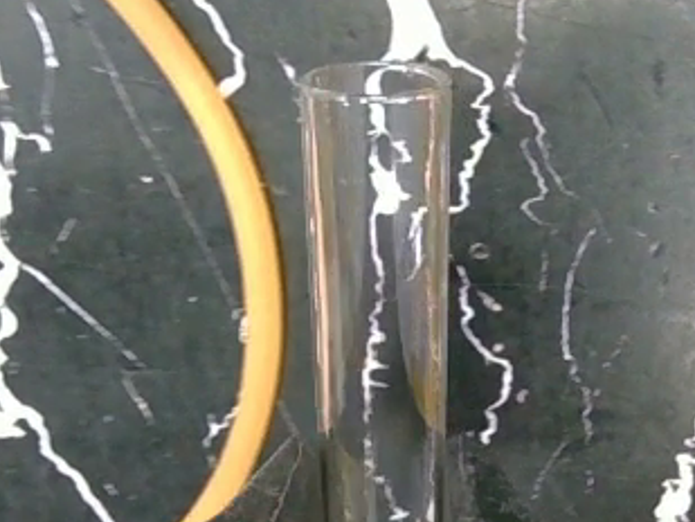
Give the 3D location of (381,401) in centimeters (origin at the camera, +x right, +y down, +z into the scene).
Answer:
(0.5, 1.9, 13.2)

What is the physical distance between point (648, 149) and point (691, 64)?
0.054ft

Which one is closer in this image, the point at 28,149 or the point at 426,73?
the point at 426,73

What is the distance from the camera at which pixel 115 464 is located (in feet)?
0.71

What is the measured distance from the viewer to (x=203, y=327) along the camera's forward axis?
205mm

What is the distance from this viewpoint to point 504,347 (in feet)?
0.62

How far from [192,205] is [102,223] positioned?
0.02m

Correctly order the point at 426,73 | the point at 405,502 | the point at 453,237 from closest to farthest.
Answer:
the point at 405,502, the point at 426,73, the point at 453,237

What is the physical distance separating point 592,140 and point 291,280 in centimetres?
6.5

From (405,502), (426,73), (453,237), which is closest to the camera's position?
(405,502)

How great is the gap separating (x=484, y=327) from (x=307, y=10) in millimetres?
68

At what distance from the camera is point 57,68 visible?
20.0 centimetres

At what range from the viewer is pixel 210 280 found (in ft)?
0.66

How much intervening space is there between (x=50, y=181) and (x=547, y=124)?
0.331 ft

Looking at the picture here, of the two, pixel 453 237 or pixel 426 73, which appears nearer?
pixel 426 73

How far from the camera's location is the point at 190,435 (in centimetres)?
21.2

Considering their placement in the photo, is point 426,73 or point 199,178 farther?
point 199,178

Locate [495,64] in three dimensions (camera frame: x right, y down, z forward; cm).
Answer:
(2.7, -3.5, 17.9)

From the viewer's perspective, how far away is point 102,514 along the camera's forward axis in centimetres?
22.2

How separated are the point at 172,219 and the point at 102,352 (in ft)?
0.11

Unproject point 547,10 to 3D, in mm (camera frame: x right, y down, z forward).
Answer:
(36, -44, 175)

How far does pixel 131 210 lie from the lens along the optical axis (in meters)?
0.20

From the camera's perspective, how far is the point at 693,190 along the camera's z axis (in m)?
0.17
